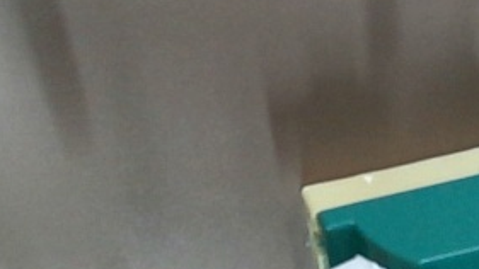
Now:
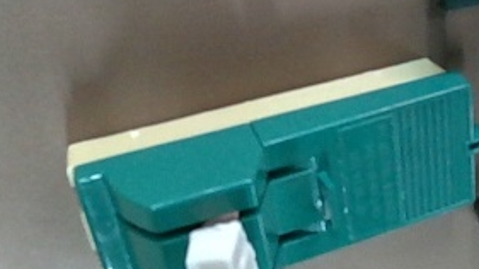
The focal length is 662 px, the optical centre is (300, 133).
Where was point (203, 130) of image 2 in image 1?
[440, 177]
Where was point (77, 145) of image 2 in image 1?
[312, 188]
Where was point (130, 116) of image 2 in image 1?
[363, 159]
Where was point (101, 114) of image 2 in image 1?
[336, 157]
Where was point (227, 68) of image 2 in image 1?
[460, 114]
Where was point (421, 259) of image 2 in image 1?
out of view
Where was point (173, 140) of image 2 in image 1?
[413, 187]
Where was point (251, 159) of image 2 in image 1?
out of view
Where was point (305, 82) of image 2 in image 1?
out of view
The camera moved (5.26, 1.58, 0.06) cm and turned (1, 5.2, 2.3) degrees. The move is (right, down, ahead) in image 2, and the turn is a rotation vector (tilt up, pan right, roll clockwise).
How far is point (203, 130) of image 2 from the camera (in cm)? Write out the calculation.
Same point in image 1: (440, 177)
Lens distortion: small
Corrected for the turn = (440, 177) rotated by (-1, -5.2, -2.3) degrees = (380, 183)
Shift in x = 380 - 203 = 177 px
Pixels from centre = 380 - 300 = 80 px
Depth = (focal length · move right - pixels from centre · move ahead) / shift = (662 · 5.26 - 80 · 0.06) / 177 = (3482.12 - 4.8) / 177 = 3477.32 / 177 = 19.6 cm
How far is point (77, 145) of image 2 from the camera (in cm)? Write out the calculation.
Same point in image 1: (312, 188)
Lens distortion: small
Corrected for the turn = (312, 188) rotated by (-1, -5.2, -2.3) degrees = (254, 200)
Shift in x = 254 - 77 = 177 px
Pixels from centre = 254 - 300 = -46 px
Depth = (focal length · move right - pixels from centre · move ahead) / shift = (662 · 5.26 - (-46) · 0.06) / 177 = (3482.12 - (-2.76)) / 177 = 3484.88 / 177 = 19.7 cm
